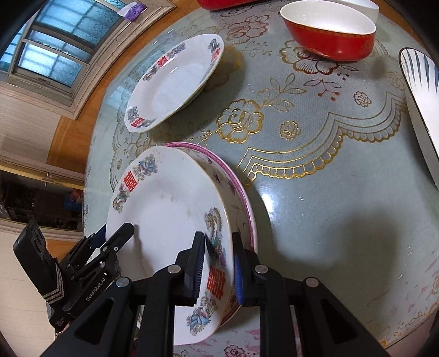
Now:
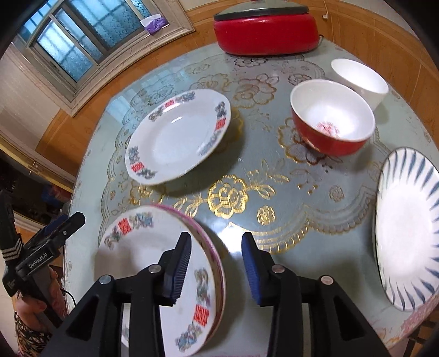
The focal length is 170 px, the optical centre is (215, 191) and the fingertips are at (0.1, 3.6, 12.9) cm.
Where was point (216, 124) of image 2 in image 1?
[211, 57]
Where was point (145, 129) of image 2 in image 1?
[141, 89]
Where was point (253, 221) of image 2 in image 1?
[275, 139]
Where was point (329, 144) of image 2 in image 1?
[338, 42]
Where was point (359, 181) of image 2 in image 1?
[382, 87]
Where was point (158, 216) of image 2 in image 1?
[161, 156]
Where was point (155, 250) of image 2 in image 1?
[165, 201]
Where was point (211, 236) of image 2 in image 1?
[228, 164]
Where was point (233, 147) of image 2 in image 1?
[235, 76]
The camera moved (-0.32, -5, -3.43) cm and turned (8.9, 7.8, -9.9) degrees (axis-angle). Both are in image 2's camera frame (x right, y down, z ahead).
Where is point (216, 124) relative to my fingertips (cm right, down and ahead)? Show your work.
In image 1: (211, 57)
Lens distortion: too large to triangulate
Depth: about 22.7 cm
Right of the camera: about 0.0 cm
Down from the camera: about -9.6 cm
From the fingertips = (right, down, depth) - fingertips = (0.0, -9.6, 22.7) - (0.1, 3.6, 12.9) = (-0.1, -13.2, 9.8) cm
Would the fingertips close on that exact spot? no
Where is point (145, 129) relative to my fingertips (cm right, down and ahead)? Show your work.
In image 1: (141, 89)
Lens distortion: too large to triangulate
Depth: about 28.5 cm
Right of the camera: about -13.4 cm
Down from the camera: about -11.7 cm
From the fingertips = (right, down, depth) - fingertips = (-13.4, -11.7, 28.5) - (0.1, 3.6, 12.9) = (-13.5, -15.3, 15.6) cm
Would the fingertips close on that exact spot? no
